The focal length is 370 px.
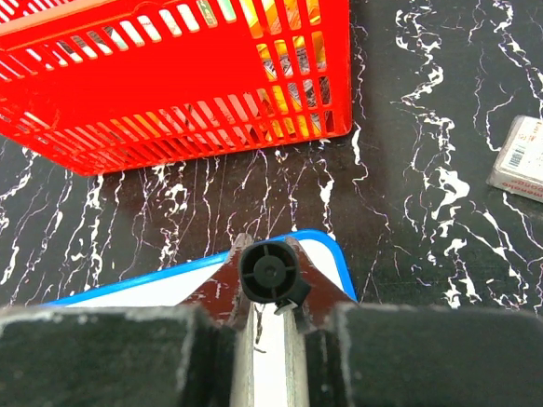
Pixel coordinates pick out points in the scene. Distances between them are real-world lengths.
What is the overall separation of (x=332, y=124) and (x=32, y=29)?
284 mm

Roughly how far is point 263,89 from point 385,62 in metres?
0.200

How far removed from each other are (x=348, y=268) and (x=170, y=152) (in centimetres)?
25.1

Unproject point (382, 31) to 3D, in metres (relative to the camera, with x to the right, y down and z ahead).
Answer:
(0.149, -0.232, 0.484)

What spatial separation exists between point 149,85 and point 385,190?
25.2 cm

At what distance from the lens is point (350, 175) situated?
1.295 feet

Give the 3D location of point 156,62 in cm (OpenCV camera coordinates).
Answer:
(-9.8, -12.0, 30.9)

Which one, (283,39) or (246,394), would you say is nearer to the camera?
(246,394)

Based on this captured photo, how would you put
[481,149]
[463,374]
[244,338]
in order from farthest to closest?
[481,149], [244,338], [463,374]

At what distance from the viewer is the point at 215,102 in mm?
359

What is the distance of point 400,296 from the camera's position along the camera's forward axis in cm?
32.2

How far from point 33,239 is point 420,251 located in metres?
0.491

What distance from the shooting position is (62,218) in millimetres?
499

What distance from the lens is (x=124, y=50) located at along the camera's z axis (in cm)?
29.8

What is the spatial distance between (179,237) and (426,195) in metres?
0.273

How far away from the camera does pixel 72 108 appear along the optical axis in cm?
36.9

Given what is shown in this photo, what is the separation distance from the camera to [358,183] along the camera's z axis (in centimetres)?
38.8

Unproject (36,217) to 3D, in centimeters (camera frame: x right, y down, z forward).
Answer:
(-33.2, 2.0, 51.6)

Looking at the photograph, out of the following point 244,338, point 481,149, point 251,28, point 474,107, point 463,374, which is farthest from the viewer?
point 474,107

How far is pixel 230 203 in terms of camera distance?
1.397 ft

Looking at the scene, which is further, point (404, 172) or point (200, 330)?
point (404, 172)

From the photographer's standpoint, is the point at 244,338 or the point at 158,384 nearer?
the point at 158,384

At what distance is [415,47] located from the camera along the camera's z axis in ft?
1.484
